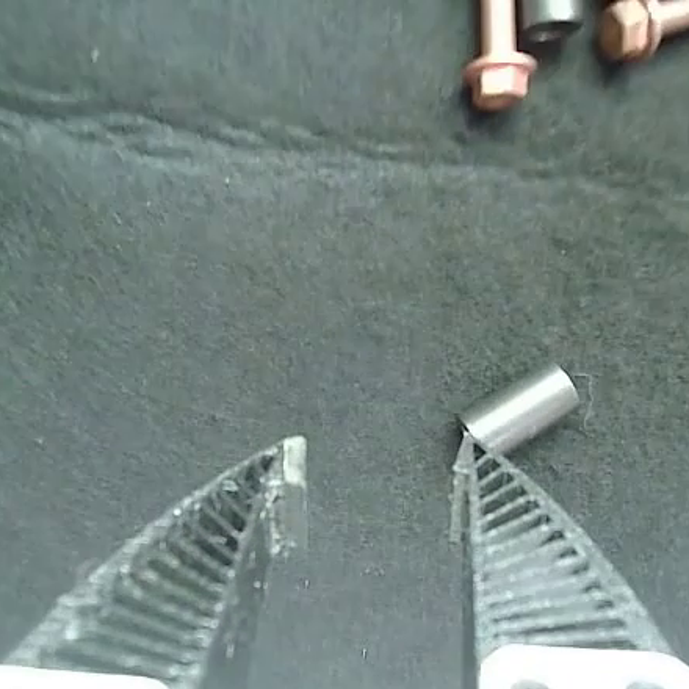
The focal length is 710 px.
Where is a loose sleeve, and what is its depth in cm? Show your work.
Position in the image: (517, 407)
Edge pixels: (508, 387), (534, 436)
Size in pixels = √((534 - 508)² + (436 - 387)²) = 55 px
Physical size ≈ 1.6 cm
Distance = focal length × physical size / size in pixels = 710 × 1.6 / 55 = 20.7 cm
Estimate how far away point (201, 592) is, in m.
0.09
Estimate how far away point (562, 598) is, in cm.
9.0
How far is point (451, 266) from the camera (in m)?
0.21
